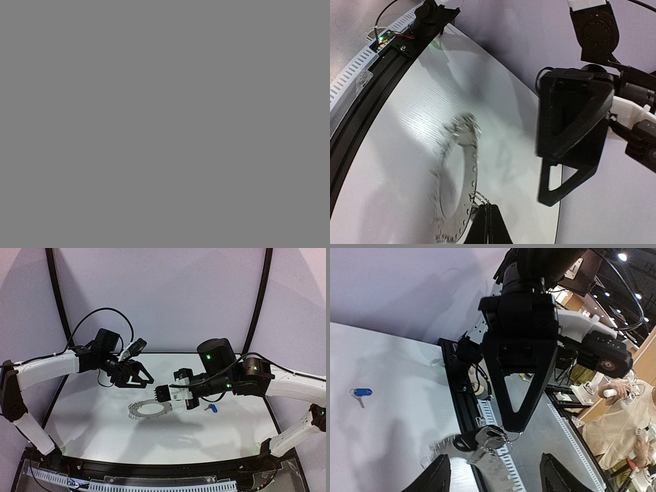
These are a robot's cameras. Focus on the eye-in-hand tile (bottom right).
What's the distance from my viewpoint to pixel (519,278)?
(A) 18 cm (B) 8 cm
A
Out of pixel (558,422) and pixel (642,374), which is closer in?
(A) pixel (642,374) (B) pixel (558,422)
B
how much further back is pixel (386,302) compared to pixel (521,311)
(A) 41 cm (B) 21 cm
A
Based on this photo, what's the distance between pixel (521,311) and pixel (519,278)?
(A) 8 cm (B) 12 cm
A
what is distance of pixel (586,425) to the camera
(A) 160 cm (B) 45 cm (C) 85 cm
C
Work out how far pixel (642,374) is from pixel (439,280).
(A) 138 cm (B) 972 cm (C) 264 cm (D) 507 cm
C
